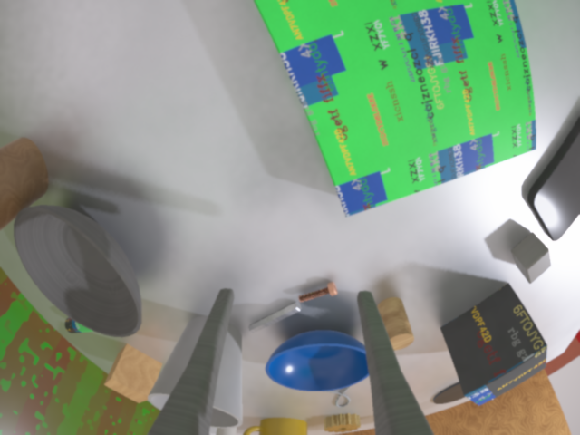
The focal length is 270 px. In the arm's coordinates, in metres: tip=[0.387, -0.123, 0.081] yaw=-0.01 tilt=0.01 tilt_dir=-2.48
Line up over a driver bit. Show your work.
Driver bit: pixel (275, 317)
Spot straight below the gripper: (297, 242)
Error right in the image: about -0.015 m
Error up in the image: about -0.068 m
Image right, in the arm's axes = (cos(yaw), sin(yaw)) = (cos(-0.01), sin(-0.01)) = (1.000, -0.010)
Image up, in the arm's axes = (-sin(yaw), cos(yaw)) = (0.010, 1.000)
Move = error right * image right + error up * image up = -0.015 * (1.000, -0.010) + (-0.068) * (0.010, 1.000) = (-0.016, -0.068) m
Target = tip + move = (0.387, -0.123) + (-0.016, -0.068) = (0.371, -0.191) m
Distance to move = sqrt((-0.016)^2 + (-0.068)^2) = 0.070 m
Lined up to begin with (within 0.02 m)? 0.070 >= 0.02, so no
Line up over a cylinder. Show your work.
Cylinder: pixel (396, 323)
Spot straight below the gripper: (297, 242)
Error right in the image: about 0.072 m
Error up in the image: about -0.052 m
Image right, in the arm's axes = (cos(yaw), sin(yaw)) = (cos(-0.01), sin(-0.01)) = (1.000, -0.010)
Image up, in the arm's axes = (-sin(yaw), cos(yaw)) = (0.010, 1.000)
Move = error right * image right + error up * image up = 0.072 * (1.000, -0.010) + (-0.052) * (0.010, 1.000) = (0.071, -0.053) m
Target = tip + move = (0.387, -0.123) + (0.071, -0.053) = (0.458, -0.176) m
Distance to move = sqrt(0.071^2 + (-0.053)^2) = 0.089 m
Lined up to begin with (within 0.02 m)? 0.089 >= 0.02, so no
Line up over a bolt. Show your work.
Bolt: pixel (320, 292)
Spot straight below the gripper: (297, 242)
Error right in the image: about 0.017 m
Error up in the image: about -0.039 m
Image right, in the arm's axes = (cos(yaw), sin(yaw)) = (cos(-0.01), sin(-0.01)) = (1.000, -0.010)
Image up, in the arm's axes = (-sin(yaw), cos(yaw)) = (0.010, 1.000)
Move = error right * image right + error up * image up = 0.017 * (1.000, -0.010) + (-0.039) * (0.010, 1.000) = (0.017, -0.039) m
Target = tip + move = (0.387, -0.123) + (0.017, -0.039) = (0.404, -0.162) m
Distance to move = sqrt(0.017^2 + (-0.039)^2) = 0.043 m
Lined up to begin with (within 0.02 m)? 0.043 >= 0.02, so no
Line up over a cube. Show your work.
Cube: pixel (531, 257)
Spot straight below the gripper: (297, 242)
Error right in the image: about 0.178 m
Error up in the image: about -0.002 m
Image right, in the arm's axes = (cos(yaw), sin(yaw)) = (cos(-0.01), sin(-0.01)) = (1.000, -0.010)
Image up, in the arm's axes = (-sin(yaw), cos(yaw)) = (0.010, 1.000)
Move = error right * image right + error up * image up = 0.178 * (1.000, -0.010) + (-0.002) * (0.010, 1.000) = (0.178, -0.004) m
Target = tip + move = (0.387, -0.123) + (0.178, -0.004) = (0.565, -0.127) m
Distance to move = sqrt(0.178^2 + (-0.004)^2) = 0.178 m
Lined up to begin with (within 0.02 m)? 0.178 >= 0.02, so no
